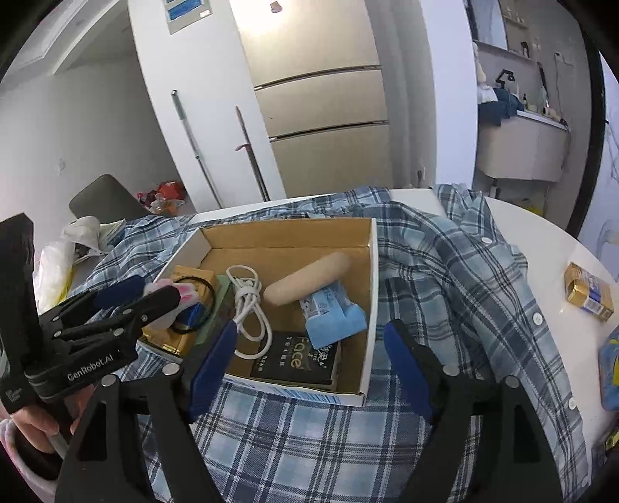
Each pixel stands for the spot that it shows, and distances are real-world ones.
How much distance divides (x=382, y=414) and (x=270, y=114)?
105.2 cm

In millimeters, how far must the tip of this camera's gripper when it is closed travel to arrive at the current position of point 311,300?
50

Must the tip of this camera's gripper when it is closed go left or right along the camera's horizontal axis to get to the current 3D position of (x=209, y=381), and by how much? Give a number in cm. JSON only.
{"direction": "left", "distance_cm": 3.8}

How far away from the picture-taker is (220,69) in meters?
1.07

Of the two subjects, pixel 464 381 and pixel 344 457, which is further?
pixel 344 457

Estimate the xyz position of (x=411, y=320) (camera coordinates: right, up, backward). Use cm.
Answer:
(9.1, -5.5, -19.2)

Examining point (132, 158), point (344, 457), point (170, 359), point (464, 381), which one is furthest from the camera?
point (132, 158)

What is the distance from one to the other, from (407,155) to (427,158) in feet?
1.13

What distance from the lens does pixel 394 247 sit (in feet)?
0.85

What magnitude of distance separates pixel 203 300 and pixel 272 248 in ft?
0.42

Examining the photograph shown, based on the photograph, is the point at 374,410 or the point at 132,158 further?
the point at 132,158

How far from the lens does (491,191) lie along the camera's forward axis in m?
1.37

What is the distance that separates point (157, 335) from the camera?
17.1 centimetres

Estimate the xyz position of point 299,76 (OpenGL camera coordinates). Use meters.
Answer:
(-0.036, 0.730, -0.750)

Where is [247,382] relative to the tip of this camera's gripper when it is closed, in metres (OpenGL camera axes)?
(-0.045, -0.053, -0.021)

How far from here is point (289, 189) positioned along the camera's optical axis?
1.11 metres

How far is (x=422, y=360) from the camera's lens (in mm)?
75

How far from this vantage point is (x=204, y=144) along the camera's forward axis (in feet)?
4.74

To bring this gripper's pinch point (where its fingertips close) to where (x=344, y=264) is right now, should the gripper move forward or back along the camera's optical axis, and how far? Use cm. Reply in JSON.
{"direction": "forward", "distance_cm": 6.7}

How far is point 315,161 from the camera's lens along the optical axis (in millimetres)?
1000

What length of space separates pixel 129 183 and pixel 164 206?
693 mm

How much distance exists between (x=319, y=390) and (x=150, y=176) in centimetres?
340.9

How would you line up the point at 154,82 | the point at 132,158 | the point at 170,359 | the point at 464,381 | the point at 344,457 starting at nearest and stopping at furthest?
the point at 464,381
the point at 344,457
the point at 170,359
the point at 154,82
the point at 132,158

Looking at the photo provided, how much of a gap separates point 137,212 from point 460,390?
48.75 inches

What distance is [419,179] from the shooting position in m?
1.32

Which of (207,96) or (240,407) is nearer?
(240,407)

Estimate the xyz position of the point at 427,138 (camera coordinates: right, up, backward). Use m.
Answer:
(0.639, 0.644, -1.042)
